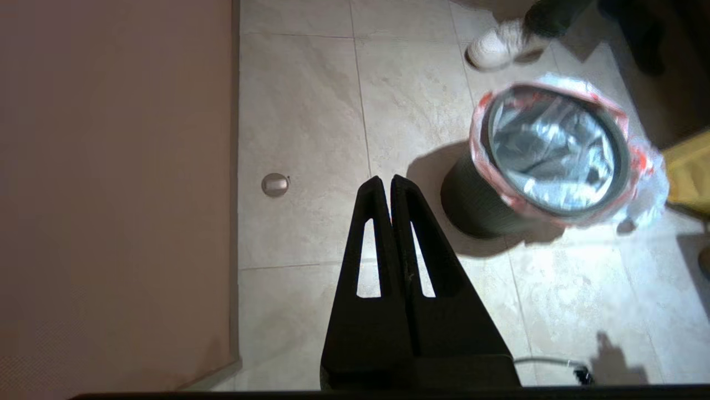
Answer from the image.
Going straight from the translucent bag at pixel (555, 145) to the bin at pixel (472, 206) covers 197 mm.
Measured from the camera, the farther of the surface at (543, 291) and the translucent bag at pixel (555, 145) is the surface at (543, 291).
The distance from the camera to the bin at pixel (472, 206) is 722 mm.
As for the surface at (309, 147) and the surface at (636, 169), the farther away is the surface at (309, 147).
